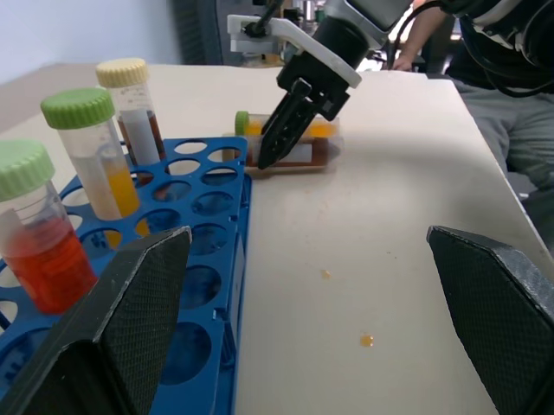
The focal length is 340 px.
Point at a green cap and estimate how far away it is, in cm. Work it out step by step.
Location: (75, 108)
Edge pixels: (45, 116), (111, 100)
Apparent size = √((111 - 45)² + (116 - 100)²) = 68 px
Physical size ≈ 3.3 cm
Depth = focal length × physical size / apparent size = 340 × 3.3 / 68 = 16.5 cm
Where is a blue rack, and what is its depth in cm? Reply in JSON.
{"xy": [206, 199], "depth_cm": 23.7}
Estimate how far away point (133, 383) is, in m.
0.064
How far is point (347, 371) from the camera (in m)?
0.177
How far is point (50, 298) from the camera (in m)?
0.155
